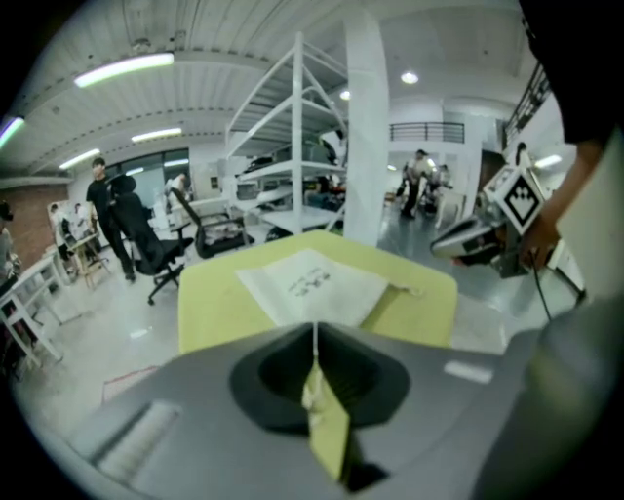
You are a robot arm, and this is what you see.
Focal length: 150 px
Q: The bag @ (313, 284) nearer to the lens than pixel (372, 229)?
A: Yes.
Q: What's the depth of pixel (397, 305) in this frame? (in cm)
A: 28.3
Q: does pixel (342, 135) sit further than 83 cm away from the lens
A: Yes.
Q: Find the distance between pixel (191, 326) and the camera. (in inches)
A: 8.5
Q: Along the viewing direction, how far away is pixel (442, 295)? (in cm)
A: 29.2
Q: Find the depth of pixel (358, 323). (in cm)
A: 24.1
